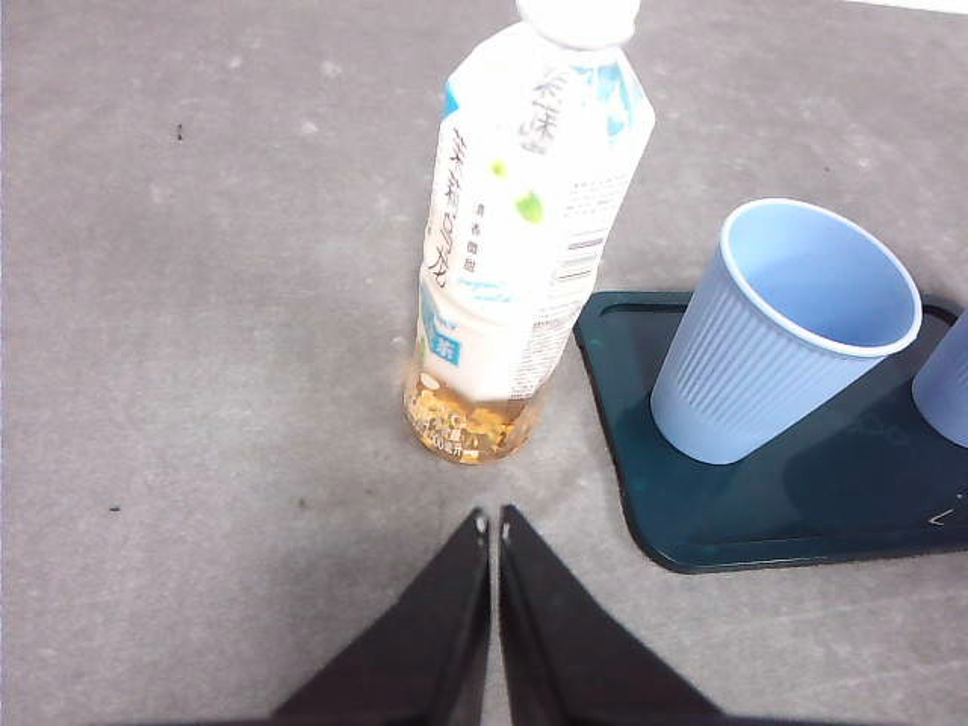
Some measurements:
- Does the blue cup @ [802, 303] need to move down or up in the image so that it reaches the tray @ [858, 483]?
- Down
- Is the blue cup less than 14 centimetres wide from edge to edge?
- Yes
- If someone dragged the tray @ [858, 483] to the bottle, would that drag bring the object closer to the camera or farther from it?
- Closer
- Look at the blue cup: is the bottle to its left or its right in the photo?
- Left
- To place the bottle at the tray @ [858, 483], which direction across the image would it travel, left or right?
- Right
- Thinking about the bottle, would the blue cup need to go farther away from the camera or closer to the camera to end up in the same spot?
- Closer
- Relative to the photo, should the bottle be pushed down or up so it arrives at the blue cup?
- Down
